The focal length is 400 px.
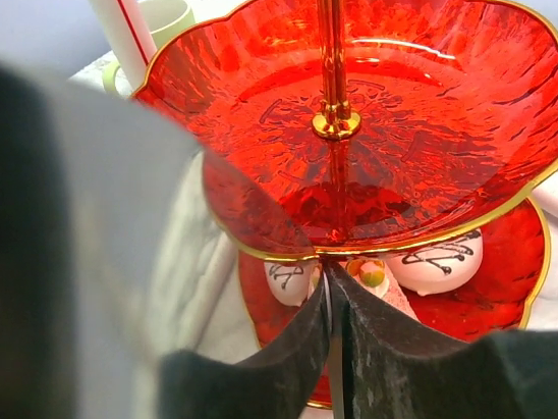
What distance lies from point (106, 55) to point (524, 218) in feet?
1.801

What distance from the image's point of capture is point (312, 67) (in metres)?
0.241

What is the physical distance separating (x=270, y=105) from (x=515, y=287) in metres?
0.173

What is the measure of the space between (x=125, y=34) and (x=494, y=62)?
19.5 cm

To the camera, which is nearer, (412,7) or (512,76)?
(512,76)

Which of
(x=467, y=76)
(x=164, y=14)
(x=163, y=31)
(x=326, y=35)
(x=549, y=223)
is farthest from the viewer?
(x=164, y=14)

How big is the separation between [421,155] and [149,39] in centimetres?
17.1

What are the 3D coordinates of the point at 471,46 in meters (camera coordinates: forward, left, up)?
(0.202, -0.098, 0.082)

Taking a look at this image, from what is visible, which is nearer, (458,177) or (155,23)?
(458,177)

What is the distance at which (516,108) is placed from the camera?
0.173m

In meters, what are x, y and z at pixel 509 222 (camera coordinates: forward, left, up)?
(0.249, -0.145, -0.008)

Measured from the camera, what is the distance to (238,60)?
24.0 centimetres

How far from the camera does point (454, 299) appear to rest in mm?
245

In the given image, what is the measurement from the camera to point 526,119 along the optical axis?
16.4 centimetres

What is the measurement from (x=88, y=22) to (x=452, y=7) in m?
0.538

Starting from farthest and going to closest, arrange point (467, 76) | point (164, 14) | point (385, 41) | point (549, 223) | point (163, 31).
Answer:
point (164, 14) → point (163, 31) → point (549, 223) → point (385, 41) → point (467, 76)

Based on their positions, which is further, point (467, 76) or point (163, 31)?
point (163, 31)

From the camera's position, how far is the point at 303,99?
22.6 centimetres

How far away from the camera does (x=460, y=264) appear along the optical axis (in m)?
0.234

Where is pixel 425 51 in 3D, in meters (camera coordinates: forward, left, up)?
(0.219, -0.080, 0.086)

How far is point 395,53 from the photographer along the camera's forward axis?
227 millimetres

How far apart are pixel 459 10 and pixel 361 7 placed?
0.053 m

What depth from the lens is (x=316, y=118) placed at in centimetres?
20.5
